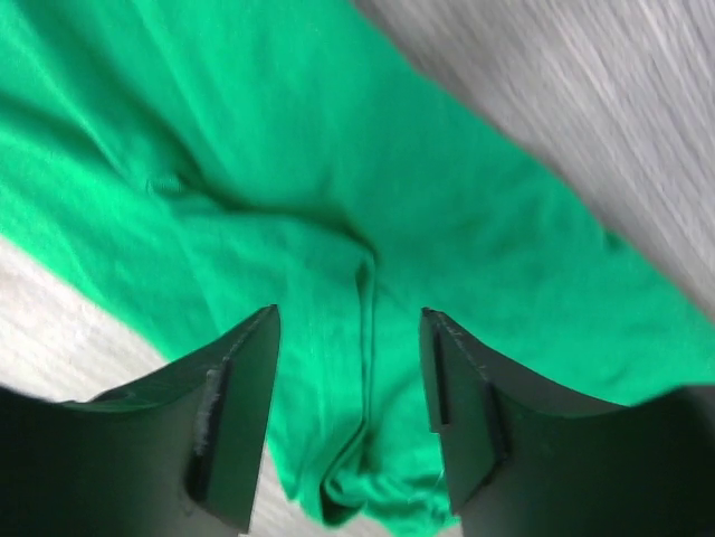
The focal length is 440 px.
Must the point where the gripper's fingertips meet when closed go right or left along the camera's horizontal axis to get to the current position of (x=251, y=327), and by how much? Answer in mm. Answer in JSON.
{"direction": "left", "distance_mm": 27}

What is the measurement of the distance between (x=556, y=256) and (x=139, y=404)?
13.7 centimetres

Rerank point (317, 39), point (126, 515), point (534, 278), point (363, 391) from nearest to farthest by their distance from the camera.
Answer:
point (126, 515)
point (317, 39)
point (534, 278)
point (363, 391)

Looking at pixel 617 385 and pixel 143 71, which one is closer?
pixel 143 71

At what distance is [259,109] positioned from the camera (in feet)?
0.476

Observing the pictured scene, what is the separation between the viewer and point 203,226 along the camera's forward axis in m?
0.158

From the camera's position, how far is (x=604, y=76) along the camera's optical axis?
0.150m

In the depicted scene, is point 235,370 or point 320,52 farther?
point 320,52

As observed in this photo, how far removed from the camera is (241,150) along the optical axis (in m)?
0.152

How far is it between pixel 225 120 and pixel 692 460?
0.488 ft

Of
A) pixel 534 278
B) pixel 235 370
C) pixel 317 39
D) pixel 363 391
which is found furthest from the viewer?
pixel 363 391

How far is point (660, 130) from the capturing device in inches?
6.20

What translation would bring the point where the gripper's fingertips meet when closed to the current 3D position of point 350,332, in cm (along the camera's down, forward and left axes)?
(0.9, 3.5, 0.1)

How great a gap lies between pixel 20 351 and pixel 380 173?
0.706ft

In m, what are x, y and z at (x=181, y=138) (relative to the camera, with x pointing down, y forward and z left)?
(-0.045, 0.152, 0.062)

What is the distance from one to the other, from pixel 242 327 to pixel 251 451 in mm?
33

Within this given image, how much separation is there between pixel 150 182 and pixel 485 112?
4.78 inches

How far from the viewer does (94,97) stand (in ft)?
0.470

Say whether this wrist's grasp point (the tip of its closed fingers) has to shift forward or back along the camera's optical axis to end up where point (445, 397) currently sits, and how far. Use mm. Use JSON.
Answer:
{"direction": "back", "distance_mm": 29}

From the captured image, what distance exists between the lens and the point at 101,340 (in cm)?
22.1

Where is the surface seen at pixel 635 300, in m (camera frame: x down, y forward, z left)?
(0.012, 0.155, -0.099)

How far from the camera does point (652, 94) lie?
15.2 centimetres

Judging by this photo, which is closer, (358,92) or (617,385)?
(358,92)

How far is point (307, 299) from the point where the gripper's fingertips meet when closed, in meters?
0.031

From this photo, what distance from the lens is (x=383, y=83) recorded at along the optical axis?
0.141 metres

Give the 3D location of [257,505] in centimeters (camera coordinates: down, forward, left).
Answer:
(15.3, 28.1, 6.6)
